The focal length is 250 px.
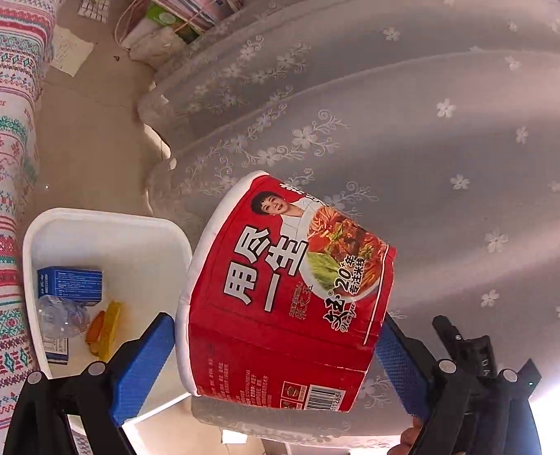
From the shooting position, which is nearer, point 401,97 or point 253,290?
point 253,290

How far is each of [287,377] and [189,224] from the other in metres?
0.52

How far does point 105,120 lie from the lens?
496 mm

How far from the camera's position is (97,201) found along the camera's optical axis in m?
0.45

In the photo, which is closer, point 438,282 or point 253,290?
point 253,290

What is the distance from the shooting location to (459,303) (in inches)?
12.99

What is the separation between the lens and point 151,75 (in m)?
0.66

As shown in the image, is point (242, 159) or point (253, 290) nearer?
point (253, 290)

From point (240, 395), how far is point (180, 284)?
0.25 metres

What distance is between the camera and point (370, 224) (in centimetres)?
39.7

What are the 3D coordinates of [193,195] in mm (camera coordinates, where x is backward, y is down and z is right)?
(-499, -67, -177)

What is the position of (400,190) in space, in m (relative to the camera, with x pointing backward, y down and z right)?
(-0.407, -0.068, 0.211)

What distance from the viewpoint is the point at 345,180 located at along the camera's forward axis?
0.44 m

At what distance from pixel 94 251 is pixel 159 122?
0.44 m

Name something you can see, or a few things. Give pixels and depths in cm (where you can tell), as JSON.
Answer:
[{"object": "crumpled clear bottle", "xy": [62, 315]}, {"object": "white bin", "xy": [109, 229], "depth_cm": 24.7}, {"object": "noodle cup", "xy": [287, 299], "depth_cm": 9.5}, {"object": "yellow-orange wrapper", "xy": [107, 332], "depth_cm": 35.6}, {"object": "blue carton", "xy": [70, 284], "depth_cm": 31.3}]

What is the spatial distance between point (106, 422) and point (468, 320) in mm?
475

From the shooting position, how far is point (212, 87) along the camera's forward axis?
51.4 cm

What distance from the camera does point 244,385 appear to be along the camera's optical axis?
0.09 metres
